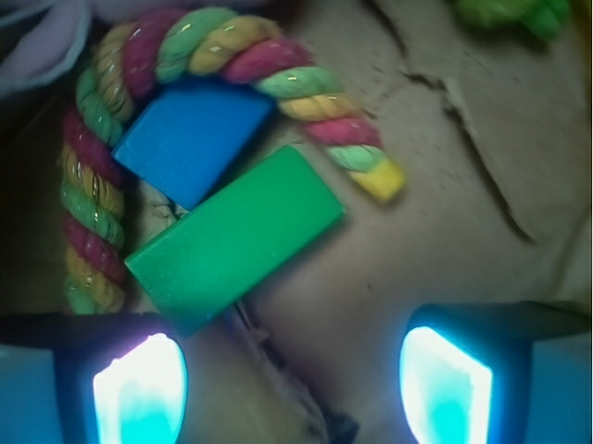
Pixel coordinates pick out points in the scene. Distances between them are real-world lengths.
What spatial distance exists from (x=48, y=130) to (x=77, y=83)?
0.030m

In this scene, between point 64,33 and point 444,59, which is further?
point 444,59

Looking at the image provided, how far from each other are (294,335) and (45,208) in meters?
0.108

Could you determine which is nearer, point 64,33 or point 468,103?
point 64,33

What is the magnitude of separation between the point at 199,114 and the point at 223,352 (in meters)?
0.086

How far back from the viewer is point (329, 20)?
0.121m

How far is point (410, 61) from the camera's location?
11.5cm

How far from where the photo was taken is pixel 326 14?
0.395 feet

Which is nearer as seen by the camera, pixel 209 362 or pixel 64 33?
pixel 64 33

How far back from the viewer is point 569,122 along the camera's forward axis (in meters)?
0.118

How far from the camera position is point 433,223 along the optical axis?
0.124 meters

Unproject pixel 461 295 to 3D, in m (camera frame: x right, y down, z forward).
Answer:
(0.074, 0.028, 0.123)

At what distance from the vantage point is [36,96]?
0.098 m

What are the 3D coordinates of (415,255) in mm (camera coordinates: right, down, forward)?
(54, 12, 124)

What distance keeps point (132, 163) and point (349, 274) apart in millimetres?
89

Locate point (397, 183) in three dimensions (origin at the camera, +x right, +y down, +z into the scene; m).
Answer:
(0.039, -0.015, 0.103)

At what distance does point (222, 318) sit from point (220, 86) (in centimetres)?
8.2

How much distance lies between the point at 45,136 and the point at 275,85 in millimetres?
89

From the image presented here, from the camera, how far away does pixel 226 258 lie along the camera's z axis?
95 mm

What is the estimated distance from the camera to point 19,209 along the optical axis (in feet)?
0.361

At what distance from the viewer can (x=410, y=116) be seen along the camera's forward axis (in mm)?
123
